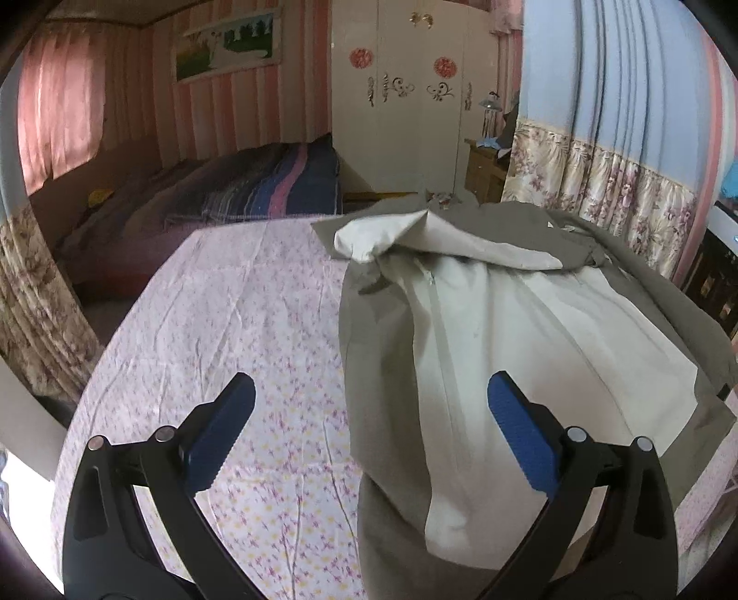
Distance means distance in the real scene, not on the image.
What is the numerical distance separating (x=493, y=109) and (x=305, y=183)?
1.584 m

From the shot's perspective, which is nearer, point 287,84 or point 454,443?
point 454,443

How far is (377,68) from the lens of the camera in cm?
188.6

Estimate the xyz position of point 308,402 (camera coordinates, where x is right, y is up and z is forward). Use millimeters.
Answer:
(-54, -95, 239)

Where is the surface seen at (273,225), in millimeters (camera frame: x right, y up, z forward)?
(-189, 141, 531)

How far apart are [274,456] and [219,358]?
130 millimetres

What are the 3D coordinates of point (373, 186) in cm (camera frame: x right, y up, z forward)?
(3.9, 104.3, 257.4)

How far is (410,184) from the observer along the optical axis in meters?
2.596

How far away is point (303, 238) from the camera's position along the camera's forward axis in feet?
1.593

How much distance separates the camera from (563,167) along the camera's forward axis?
51.6 cm

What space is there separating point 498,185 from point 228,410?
2.055 metres

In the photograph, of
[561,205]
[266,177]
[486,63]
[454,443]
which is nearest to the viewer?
[454,443]

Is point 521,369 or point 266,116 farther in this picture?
point 266,116

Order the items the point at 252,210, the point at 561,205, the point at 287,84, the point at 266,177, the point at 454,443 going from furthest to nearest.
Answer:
the point at 287,84 → the point at 266,177 → the point at 252,210 → the point at 561,205 → the point at 454,443

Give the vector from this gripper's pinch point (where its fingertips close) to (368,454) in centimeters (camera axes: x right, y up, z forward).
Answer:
(0.0, -7.7, 4.9)

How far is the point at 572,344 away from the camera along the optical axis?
268mm

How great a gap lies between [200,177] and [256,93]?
1.400 m

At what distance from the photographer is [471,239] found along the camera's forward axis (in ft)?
1.128

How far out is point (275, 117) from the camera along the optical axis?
2504mm

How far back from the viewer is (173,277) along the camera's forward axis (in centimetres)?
39.2

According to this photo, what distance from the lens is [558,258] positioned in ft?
1.224

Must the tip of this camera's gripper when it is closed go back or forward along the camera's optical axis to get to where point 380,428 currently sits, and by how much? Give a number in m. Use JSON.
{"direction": "forward", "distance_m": 0.063}

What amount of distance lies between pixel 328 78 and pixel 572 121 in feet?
9.107

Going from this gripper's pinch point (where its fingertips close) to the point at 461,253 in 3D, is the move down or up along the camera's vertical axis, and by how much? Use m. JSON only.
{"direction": "up", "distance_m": 0.090}

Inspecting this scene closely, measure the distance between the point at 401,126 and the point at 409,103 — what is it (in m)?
0.247

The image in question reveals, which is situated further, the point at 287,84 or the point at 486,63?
the point at 287,84

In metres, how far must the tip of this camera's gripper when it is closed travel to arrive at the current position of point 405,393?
0.101
